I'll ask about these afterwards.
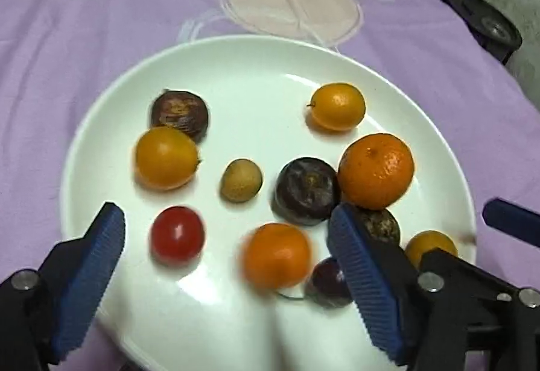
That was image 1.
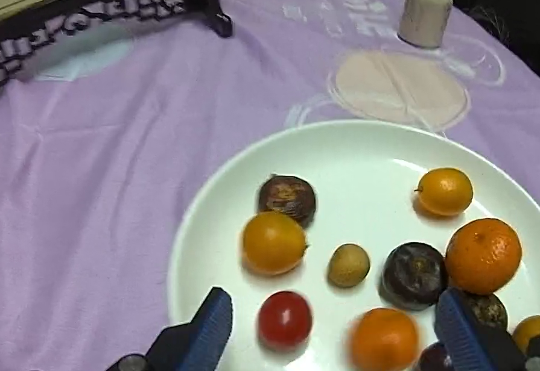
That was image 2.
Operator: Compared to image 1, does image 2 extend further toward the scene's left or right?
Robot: Left
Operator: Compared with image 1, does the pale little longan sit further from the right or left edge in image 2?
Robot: Left
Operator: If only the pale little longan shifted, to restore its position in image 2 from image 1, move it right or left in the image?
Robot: Right
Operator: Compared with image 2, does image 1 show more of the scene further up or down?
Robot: Down
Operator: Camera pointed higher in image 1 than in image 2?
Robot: No
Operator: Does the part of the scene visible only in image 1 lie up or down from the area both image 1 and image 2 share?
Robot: Down
